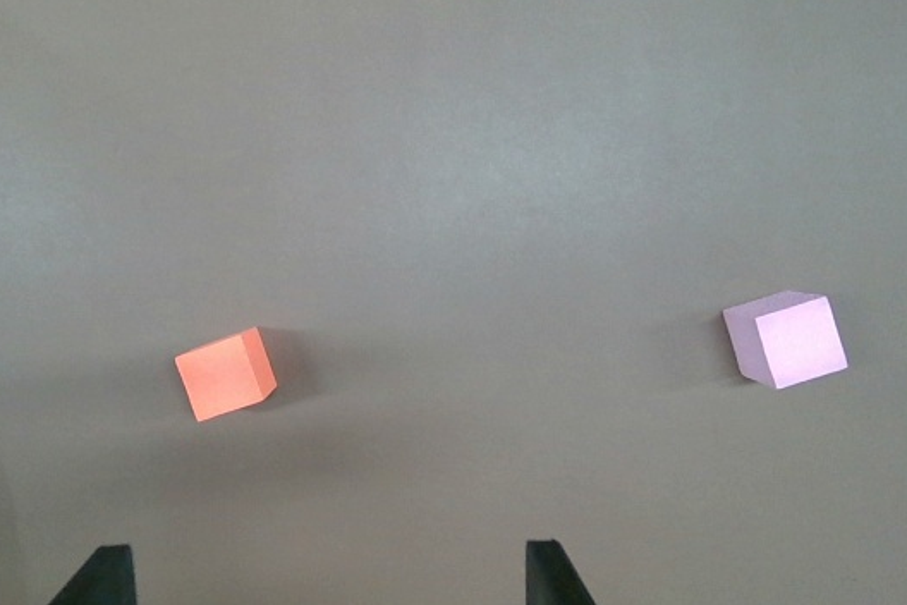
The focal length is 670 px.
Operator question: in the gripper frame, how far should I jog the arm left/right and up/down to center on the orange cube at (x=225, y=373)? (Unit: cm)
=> Left: 11.3 centimeters, down: 4.1 centimeters.
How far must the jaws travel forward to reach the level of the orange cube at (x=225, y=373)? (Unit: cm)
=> About 39.6 centimeters.
